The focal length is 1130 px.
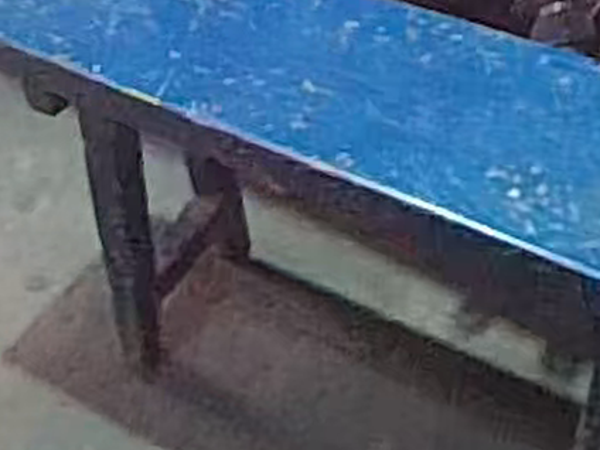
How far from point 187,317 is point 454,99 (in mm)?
566

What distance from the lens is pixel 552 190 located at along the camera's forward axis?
34.60 inches

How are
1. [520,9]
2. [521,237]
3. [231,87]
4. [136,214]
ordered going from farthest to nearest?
[520,9]
[136,214]
[231,87]
[521,237]

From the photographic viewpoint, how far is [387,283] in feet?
4.497

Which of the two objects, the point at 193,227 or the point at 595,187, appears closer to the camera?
the point at 595,187

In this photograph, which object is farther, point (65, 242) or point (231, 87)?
point (65, 242)

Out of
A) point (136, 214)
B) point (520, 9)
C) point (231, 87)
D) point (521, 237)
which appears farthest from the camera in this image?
point (520, 9)

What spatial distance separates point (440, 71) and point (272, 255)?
19.83 inches

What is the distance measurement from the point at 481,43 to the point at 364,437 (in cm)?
50.3

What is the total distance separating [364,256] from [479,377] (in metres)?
0.194

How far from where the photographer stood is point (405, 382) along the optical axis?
1357 millimetres

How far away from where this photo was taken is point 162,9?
106.8cm

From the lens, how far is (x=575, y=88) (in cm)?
95.5

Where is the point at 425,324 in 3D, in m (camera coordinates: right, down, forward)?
(0.148, 0.117, 1.357)

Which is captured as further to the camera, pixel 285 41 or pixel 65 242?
pixel 65 242

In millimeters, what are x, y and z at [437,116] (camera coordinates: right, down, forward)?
(116, -91, 946)

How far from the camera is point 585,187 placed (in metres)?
0.879

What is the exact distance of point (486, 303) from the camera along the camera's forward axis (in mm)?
1316

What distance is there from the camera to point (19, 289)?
1419 mm

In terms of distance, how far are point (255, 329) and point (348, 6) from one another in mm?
492

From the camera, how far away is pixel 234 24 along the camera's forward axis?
3.440ft

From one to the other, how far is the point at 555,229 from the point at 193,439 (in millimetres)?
579

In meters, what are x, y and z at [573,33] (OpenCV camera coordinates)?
(0.284, -0.199, 1.164)
